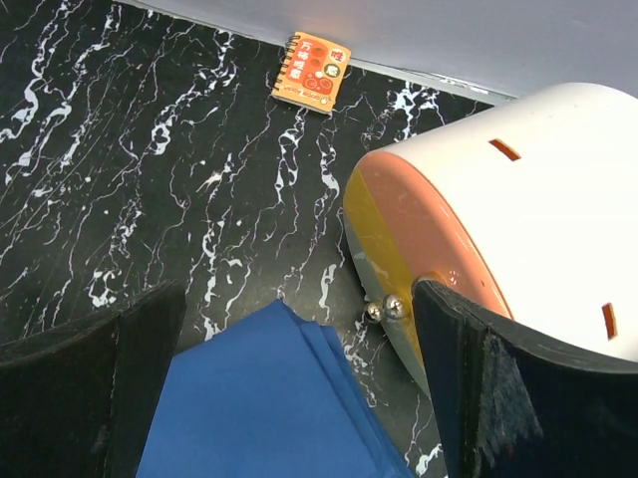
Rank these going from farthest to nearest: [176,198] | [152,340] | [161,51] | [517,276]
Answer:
[161,51] → [176,198] → [517,276] → [152,340]

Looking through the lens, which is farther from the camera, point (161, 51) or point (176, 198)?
point (161, 51)

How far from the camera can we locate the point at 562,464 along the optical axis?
66mm

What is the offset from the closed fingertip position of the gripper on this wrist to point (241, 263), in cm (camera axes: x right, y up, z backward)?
(-8.2, -0.7, -30.3)

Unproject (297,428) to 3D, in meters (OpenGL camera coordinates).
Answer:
(-0.019, -0.162, -0.340)

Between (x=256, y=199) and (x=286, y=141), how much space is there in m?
0.09

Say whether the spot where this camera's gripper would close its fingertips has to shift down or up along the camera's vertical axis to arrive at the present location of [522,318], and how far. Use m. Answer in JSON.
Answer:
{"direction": "down", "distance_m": 0.022}

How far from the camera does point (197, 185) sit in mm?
473

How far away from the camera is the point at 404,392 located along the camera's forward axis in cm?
42.9

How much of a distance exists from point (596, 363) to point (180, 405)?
1.152 feet

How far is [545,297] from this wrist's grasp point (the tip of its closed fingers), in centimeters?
14.0

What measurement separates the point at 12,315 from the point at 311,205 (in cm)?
35.0

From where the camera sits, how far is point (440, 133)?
26.6 cm

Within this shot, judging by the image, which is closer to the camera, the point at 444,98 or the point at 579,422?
the point at 579,422

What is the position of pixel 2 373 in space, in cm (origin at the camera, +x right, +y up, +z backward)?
(-5.1, -2.1, -6.3)

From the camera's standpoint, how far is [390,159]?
9.96 inches

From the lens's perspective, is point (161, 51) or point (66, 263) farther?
point (161, 51)

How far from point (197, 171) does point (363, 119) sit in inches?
8.74

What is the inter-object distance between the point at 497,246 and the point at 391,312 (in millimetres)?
122

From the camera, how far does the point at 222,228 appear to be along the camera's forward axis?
46.1cm

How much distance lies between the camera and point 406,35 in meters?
0.50

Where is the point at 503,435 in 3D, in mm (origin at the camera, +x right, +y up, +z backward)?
(38, -40, -80)

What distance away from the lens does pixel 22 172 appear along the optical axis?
1.510 feet

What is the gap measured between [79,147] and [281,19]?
305 millimetres

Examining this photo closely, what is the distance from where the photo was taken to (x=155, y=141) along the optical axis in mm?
483

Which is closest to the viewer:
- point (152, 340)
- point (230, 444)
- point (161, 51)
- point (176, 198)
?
point (152, 340)

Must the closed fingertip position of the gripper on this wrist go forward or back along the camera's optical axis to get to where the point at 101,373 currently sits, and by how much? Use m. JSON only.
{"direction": "back", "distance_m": 0.060}
